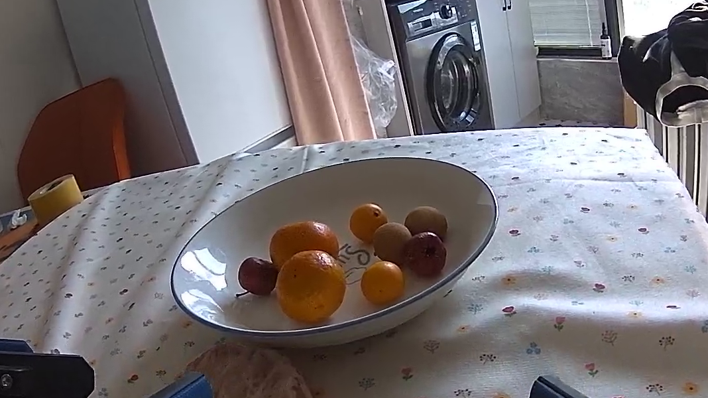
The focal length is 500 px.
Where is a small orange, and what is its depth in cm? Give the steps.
Location: (311, 283)
Endpoints: (277, 280), (344, 292)
Span in pixels = √((344 − 277)² + (292 − 280)²) = 68 px
Physical span ≈ 3.8 cm
Depth = focal length × physical span ÷ span in pixels = 500 × 3.8 ÷ 68 = 27.9 cm
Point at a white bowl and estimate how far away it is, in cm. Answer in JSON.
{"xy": [400, 184], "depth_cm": 37.3}
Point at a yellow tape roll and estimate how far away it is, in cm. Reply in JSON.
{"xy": [57, 196], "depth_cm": 60.4}
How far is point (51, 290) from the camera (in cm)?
41.8
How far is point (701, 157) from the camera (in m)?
1.00
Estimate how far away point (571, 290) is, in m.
0.26
